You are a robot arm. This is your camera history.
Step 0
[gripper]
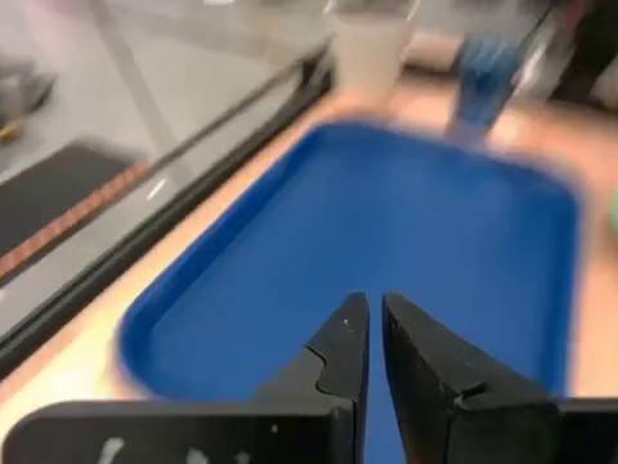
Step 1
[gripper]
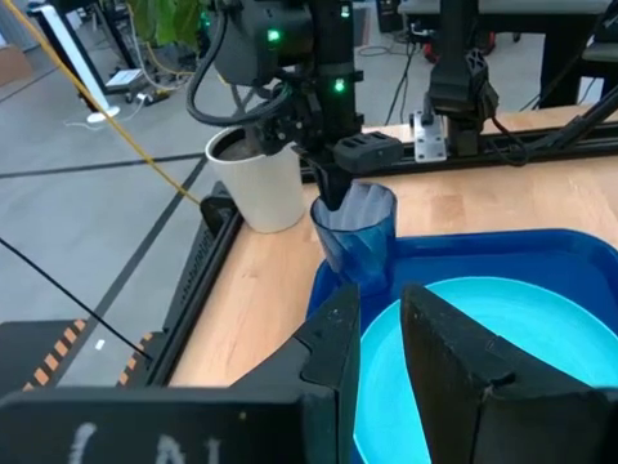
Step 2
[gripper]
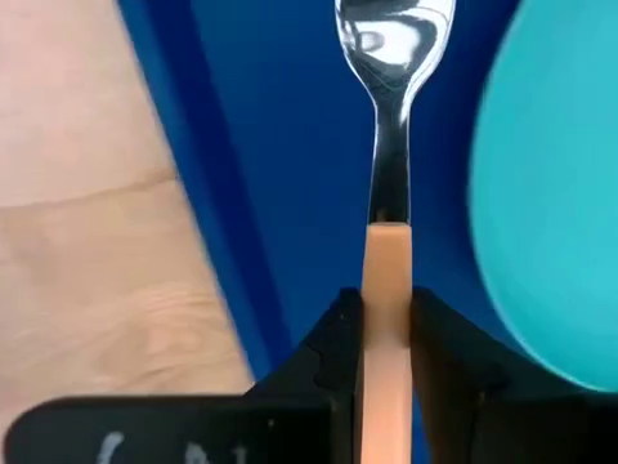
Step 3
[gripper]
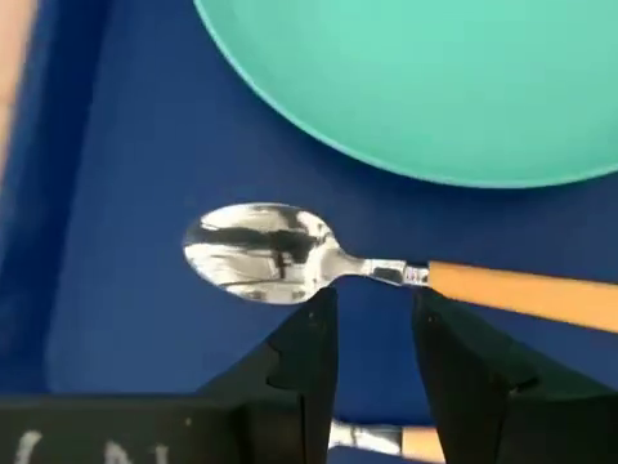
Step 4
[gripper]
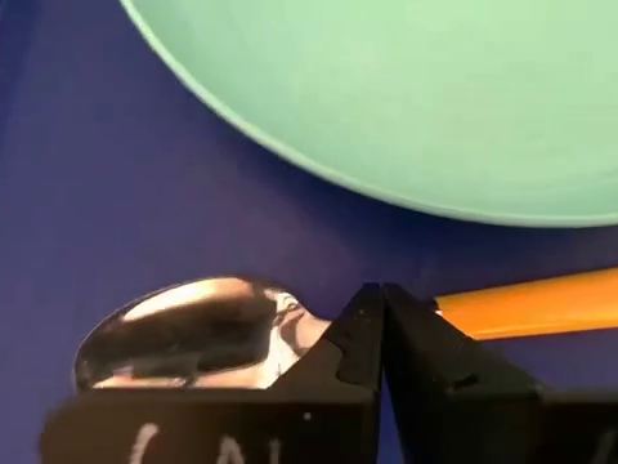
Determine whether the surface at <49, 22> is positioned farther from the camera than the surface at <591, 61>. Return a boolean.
True
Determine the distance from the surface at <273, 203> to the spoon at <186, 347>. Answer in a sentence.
The distance of the surface at <273, 203> from the spoon at <186, 347> is about 0.05 m.
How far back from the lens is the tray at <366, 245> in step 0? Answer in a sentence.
From the lens, the tray at <366, 245> in step 0 is about 0.41 m away.
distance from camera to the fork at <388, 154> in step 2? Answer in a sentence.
The distance from the camera to the fork at <388, 154> in step 2 comes out to 0.10 m.
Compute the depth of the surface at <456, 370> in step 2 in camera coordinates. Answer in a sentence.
The surface at <456, 370> in step 2 lies at roughly 0.06 m from the camera.
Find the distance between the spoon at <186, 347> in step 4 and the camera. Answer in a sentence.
Measured from the camera, the spoon at <186, 347> in step 4 is 0.12 m away.
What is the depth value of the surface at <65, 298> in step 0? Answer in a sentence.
Looking through the camera, the surface at <65, 298> in step 0 is about 0.38 m away.
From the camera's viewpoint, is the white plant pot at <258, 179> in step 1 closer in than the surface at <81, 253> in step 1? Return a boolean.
True
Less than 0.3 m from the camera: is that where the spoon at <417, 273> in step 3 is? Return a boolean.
True
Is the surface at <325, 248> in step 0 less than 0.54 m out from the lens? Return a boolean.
True
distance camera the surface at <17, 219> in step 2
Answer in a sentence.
The camera is separated from the surface at <17, 219> in step 2 by 0.19 m.
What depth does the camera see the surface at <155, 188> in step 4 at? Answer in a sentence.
The surface at <155, 188> in step 4 appears at a camera distance of 0.14 m.
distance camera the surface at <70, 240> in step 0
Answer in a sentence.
The estimated depth of the surface at <70, 240> in step 0 from the camera is 1.70 m.
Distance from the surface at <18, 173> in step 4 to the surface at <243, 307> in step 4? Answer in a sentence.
A string stretched from the surface at <243, 307> in step 4 to the surface at <18, 173> in step 4 would measure 0.09 m.
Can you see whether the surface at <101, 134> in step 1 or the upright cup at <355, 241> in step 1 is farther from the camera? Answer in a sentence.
Comparing how far the surface at <101, 134> in step 1 and the upright cup at <355, 241> in step 1 are from the camera, the farther is the surface at <101, 134> in step 1.
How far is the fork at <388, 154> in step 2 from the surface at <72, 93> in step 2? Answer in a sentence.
In the real scene, the fork at <388, 154> in step 2 and the surface at <72, 93> in step 2 are separated by 0.14 m, point to point.
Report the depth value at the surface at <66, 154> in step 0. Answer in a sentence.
The distance from the camera to the surface at <66, 154> in step 0 comes out to 2.01 m.
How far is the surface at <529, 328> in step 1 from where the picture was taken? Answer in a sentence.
In camera coordinates, the surface at <529, 328> in step 1 has a depth of 0.40 m.
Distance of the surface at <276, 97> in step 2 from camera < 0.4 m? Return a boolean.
True
